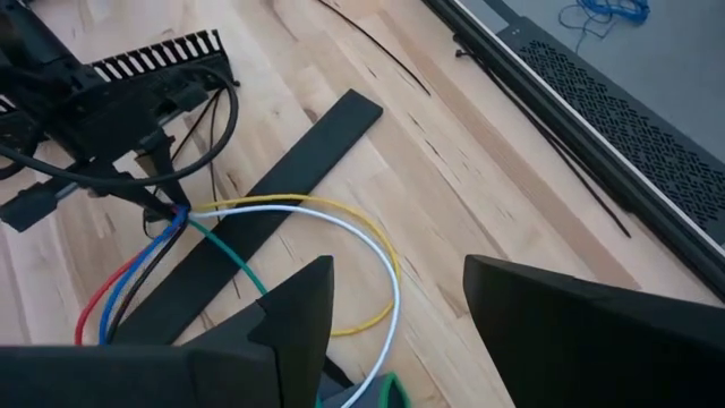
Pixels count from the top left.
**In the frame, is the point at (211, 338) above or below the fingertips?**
In the frame, the point at (211, 338) is below the fingertips.

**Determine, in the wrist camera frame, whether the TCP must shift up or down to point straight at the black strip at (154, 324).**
Shift down, then it points at the black strip at (154, 324).

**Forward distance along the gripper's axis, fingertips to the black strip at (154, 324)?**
7.6 inches in the pointing direction.

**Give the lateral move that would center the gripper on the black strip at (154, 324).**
Roughly 8.4 inches to the left for the black strip at (154, 324).

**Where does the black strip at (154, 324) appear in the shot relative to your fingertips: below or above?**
The black strip at (154, 324) appears below the fingertips in the shot.

